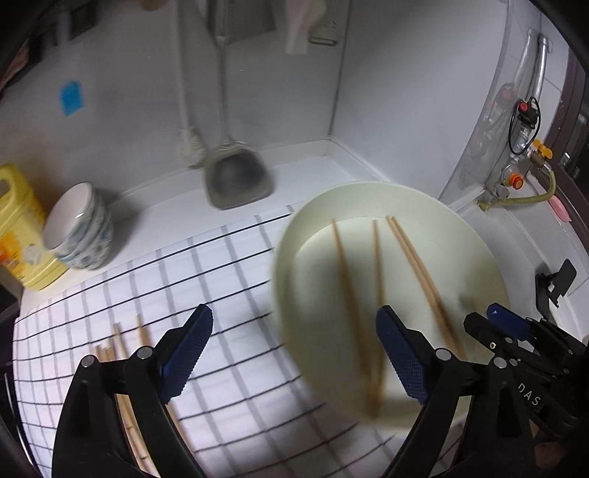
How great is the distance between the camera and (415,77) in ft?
0.707

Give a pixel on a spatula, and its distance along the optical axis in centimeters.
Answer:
(239,180), 30.4 centimeters

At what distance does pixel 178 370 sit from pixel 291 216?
0.177 meters

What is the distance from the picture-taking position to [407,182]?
320mm

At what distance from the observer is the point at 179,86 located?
0.730ft

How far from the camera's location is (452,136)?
0.214m

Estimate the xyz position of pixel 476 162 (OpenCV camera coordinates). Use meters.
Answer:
(0.298, -0.136, 0.262)

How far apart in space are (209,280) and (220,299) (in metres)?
0.028

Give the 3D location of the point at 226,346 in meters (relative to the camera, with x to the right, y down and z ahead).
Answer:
(-0.072, 0.107, 0.216)

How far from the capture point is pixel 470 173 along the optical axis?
0.281 meters

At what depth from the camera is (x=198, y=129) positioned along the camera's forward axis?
29.3 centimetres

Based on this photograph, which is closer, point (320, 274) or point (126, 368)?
point (126, 368)

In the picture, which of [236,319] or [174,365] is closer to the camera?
[174,365]

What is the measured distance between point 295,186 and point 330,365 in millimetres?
294

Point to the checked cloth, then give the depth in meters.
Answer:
[206,265], 0.266 meters

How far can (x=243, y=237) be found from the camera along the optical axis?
0.288 m

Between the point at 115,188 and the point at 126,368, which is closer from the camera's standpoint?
the point at 126,368

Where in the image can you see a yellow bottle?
[18,235]

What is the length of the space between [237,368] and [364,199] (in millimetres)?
257

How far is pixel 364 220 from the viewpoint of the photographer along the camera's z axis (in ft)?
1.002
